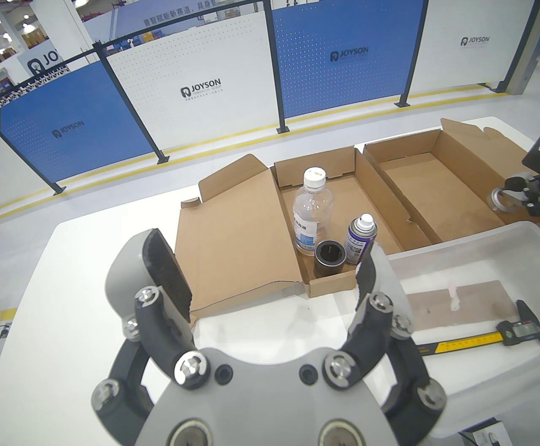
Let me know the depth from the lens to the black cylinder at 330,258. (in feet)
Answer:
~1.1 feet
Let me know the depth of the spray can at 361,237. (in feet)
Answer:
~1.0 feet
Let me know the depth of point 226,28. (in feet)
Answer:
~5.3 feet
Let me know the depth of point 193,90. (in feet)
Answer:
~6.4 feet
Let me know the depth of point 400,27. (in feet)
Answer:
~5.6 feet
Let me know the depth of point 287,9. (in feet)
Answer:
~5.2 feet
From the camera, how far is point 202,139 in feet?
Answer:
~7.7 feet
